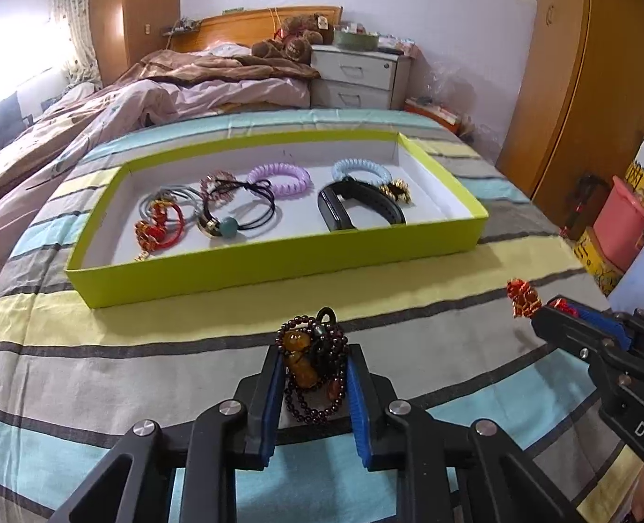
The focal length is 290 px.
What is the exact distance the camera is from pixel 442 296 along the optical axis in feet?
0.549

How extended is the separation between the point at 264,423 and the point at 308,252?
97 millimetres

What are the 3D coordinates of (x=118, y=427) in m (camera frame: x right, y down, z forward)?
(-0.098, 0.078, 0.095)

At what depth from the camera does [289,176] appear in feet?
0.818

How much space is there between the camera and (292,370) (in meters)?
0.111

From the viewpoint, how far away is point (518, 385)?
0.405 ft

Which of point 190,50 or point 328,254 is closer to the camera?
point 328,254

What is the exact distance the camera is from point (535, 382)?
0.124m

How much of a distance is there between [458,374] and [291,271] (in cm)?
10.9

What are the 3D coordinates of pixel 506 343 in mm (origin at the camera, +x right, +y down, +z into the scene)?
(113, 48, 144)

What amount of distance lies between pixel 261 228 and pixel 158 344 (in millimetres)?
104

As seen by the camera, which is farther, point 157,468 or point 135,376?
point 135,376

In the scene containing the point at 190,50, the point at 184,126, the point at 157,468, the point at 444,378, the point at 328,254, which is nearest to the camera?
the point at 157,468

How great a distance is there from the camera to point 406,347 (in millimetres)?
141

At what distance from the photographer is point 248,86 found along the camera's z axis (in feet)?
2.923

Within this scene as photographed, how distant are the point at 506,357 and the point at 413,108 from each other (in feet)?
4.758

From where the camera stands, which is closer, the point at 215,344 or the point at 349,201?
the point at 215,344

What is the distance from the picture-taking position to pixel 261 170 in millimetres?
243

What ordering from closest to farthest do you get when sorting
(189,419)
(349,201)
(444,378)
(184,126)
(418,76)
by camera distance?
(189,419) < (444,378) < (349,201) < (184,126) < (418,76)

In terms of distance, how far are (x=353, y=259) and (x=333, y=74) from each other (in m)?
1.247

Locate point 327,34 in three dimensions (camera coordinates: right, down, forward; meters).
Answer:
(0.037, -1.185, 1.151)

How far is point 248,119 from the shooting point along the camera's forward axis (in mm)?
365

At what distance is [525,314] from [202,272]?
0.583ft
